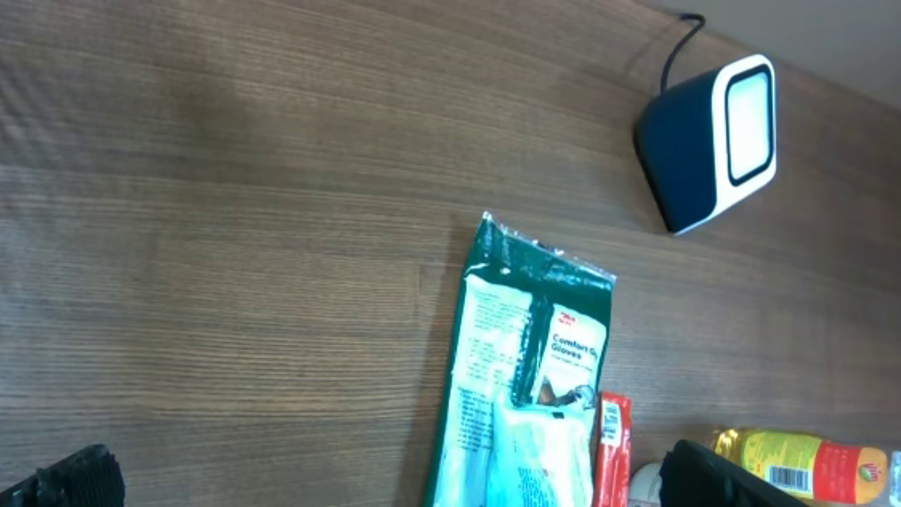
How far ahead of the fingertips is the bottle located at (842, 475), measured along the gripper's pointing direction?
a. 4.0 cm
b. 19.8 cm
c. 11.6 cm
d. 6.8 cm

b

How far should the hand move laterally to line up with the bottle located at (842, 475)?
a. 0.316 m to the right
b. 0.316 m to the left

a

